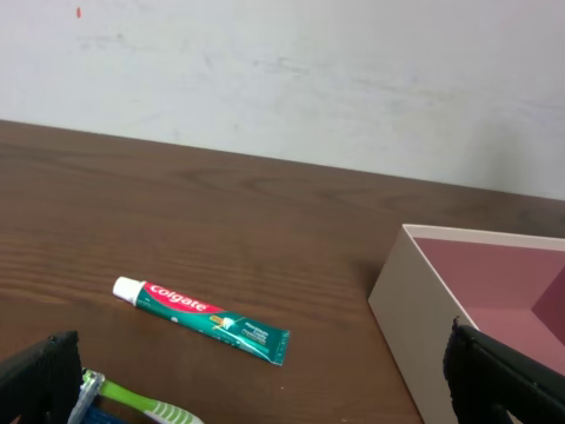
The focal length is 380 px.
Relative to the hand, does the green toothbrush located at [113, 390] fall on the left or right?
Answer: Left, judging by the image.
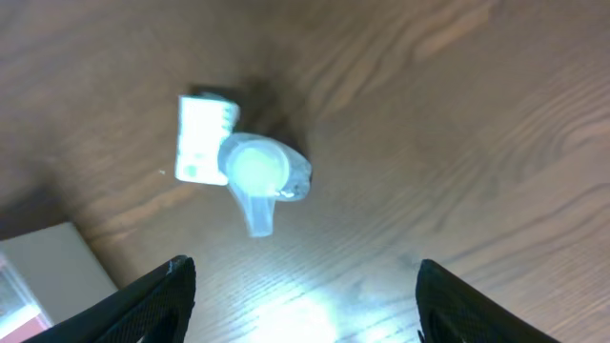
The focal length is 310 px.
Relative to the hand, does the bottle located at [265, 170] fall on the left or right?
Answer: Left, judging by the image.
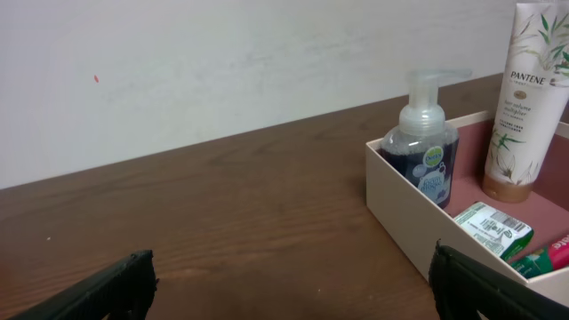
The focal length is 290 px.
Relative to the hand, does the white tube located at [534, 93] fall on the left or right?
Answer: Right, judging by the image.
